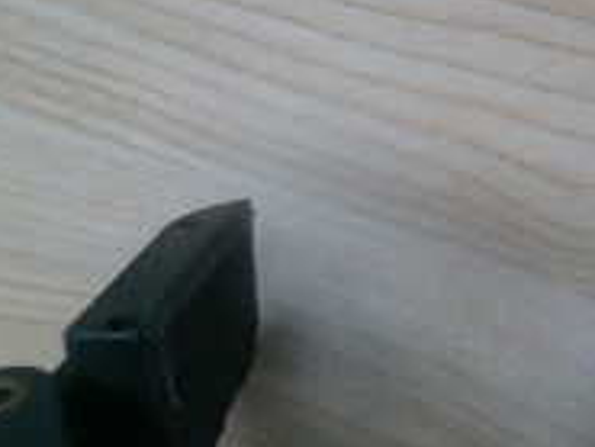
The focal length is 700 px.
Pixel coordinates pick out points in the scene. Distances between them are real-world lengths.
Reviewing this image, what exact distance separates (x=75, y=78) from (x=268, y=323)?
0.209 feet

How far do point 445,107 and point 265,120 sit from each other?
0.03 m

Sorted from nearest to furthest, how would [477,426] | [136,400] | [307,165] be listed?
[136,400] < [477,426] < [307,165]

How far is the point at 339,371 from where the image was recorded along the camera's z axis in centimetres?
10.4

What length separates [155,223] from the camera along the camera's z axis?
0.12 m

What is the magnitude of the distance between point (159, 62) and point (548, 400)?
0.09m

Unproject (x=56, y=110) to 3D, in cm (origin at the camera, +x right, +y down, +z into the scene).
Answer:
(-4.3, -2.1, 13.6)

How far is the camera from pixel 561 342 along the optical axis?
0.332 ft

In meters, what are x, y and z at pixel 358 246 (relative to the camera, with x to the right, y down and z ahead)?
(0.010, 0.004, 0.114)

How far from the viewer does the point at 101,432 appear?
0.07m

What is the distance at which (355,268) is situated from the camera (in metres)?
0.11

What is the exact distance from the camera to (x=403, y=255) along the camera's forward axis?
0.11 m

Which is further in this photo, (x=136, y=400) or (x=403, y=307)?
(x=403, y=307)

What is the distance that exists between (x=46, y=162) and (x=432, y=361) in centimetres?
7.6

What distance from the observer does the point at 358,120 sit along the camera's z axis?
12.6cm

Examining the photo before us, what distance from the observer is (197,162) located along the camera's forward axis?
0.414 ft

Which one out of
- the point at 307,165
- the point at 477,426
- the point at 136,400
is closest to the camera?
the point at 136,400

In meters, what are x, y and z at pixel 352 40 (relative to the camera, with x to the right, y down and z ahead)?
(0.011, -0.035, 0.135)

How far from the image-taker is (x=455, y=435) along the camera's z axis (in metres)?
0.10

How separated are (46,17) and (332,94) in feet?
0.20

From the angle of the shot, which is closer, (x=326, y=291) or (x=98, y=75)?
(x=326, y=291)

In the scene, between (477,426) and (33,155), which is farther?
(33,155)
